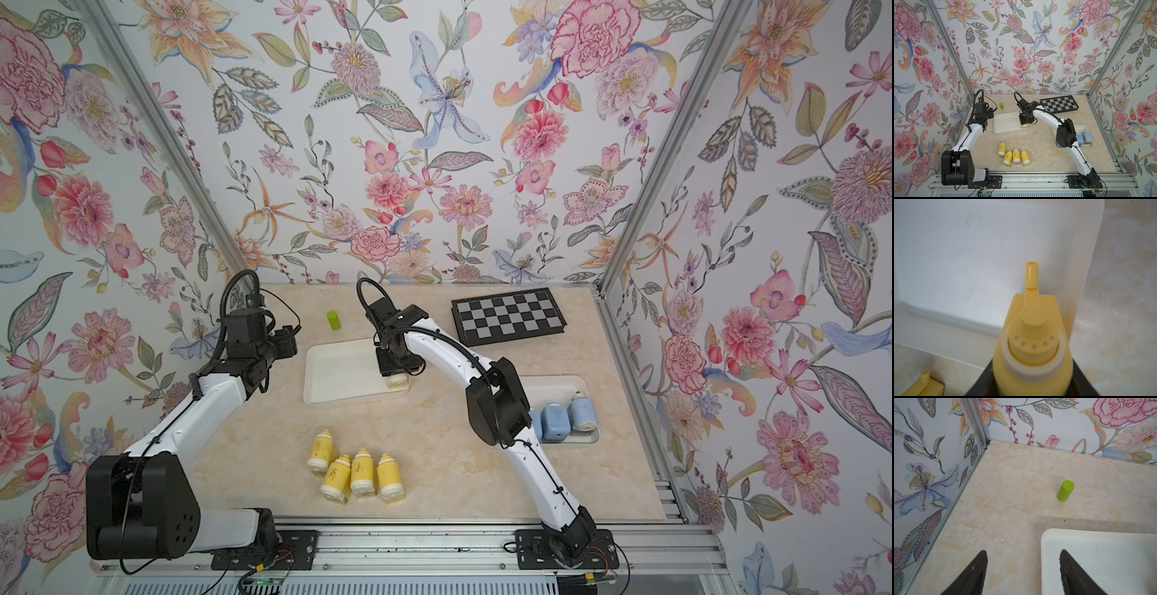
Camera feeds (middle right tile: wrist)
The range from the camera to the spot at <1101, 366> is 5.8 inches.
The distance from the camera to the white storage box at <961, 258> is 5.9 inches.
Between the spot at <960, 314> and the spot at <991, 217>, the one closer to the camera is the spot at <991, 217>.
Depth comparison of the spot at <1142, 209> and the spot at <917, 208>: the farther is the spot at <917, 208>.
